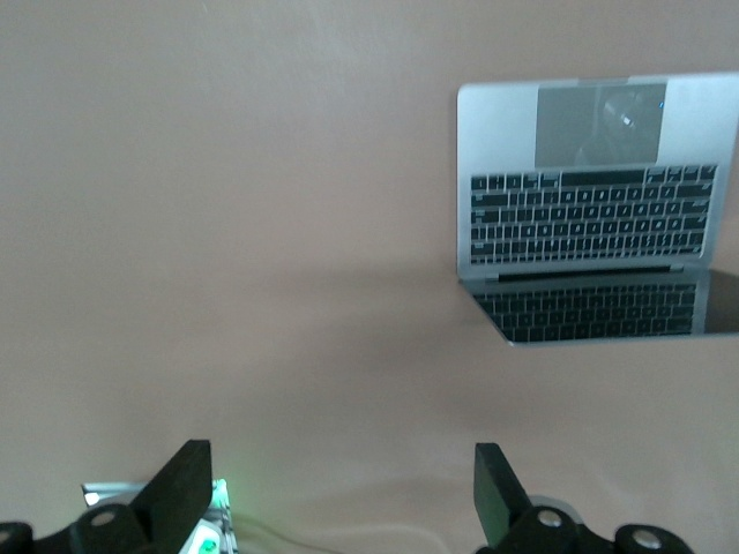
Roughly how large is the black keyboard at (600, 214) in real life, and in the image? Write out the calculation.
Actual size ~ 27.2 cm
Edge pixels: (472, 220), (708, 209)
Size in pixels = sqrt((708 - 472)**2 + (220 - 209)**2) = 236 px
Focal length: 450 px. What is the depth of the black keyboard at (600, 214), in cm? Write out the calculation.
Depth = focal length * actual size / size in pixels = 450 * 27.2 / 236 = 51.9 cm
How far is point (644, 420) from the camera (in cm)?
59.1
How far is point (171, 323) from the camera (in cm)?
53.7
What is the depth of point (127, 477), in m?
0.601
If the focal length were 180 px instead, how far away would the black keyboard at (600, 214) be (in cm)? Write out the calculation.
Depth = focal length * actual size / size in pixels = 180 * 27.2 / 236 = 20.7 cm
